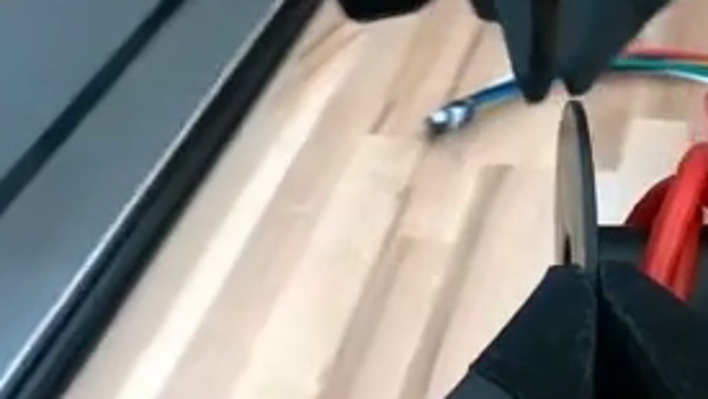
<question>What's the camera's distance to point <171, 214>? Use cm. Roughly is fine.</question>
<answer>Depth: 57 centimetres.</answer>
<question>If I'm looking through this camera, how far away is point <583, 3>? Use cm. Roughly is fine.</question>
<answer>Approximately 19 centimetres.</answer>
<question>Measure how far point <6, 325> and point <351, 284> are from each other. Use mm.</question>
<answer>Around 1374 millimetres, point to point.</answer>
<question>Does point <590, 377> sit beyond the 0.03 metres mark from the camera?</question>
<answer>yes</answer>
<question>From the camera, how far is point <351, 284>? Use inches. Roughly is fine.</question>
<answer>The depth is 20 inches.</answer>
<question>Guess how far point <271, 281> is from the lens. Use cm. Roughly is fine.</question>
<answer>I'd estimate 52 centimetres.</answer>
